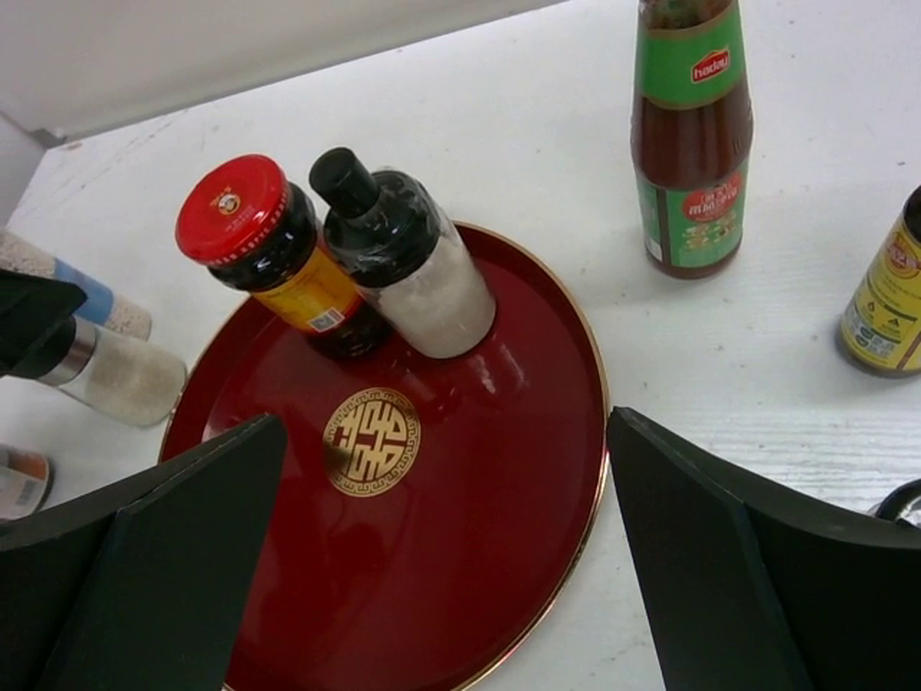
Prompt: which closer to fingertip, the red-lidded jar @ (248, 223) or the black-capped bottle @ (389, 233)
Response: the black-capped bottle

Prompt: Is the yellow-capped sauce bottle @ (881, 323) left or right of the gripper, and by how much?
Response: 181 mm right

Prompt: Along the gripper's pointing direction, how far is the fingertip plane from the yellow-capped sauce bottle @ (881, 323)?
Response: 78 mm

